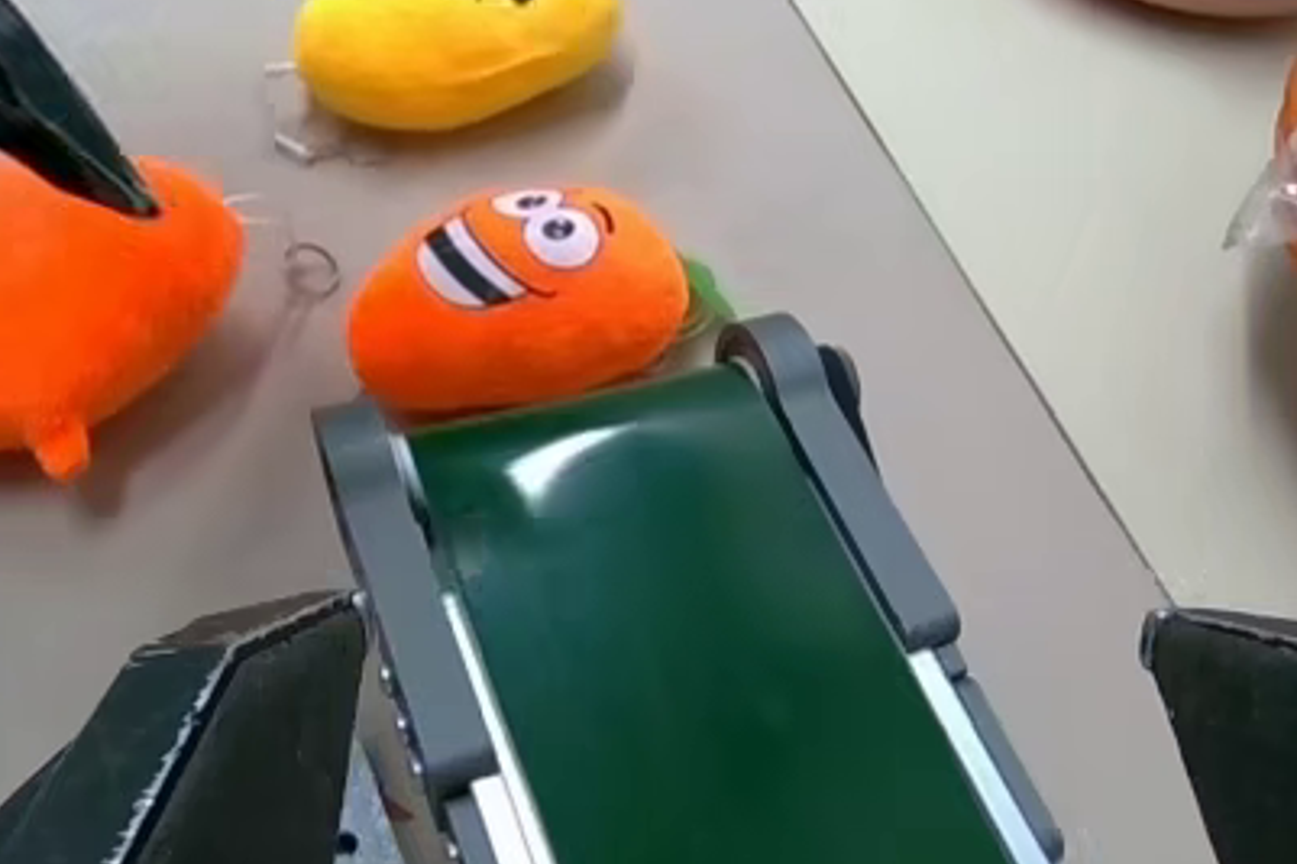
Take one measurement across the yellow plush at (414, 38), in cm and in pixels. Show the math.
Actual span ~ 10.5 cm
Opposite edges: (291, 51), (620, 18)
Span in the image = sqrt((620 - 291)**2 + (51 - 18)**2) = 331 px
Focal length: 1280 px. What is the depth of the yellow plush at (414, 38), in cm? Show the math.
Depth = focal length * actual span / span in the image = 1280 * 10.5 / 331 = 40.6 cm
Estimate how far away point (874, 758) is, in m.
0.249
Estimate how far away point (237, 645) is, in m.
0.078
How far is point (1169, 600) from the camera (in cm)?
34.8
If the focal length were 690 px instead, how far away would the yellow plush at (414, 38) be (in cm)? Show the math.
Depth = focal length * actual span / span in the image = 690 * 10.5 / 331 = 21.9 cm
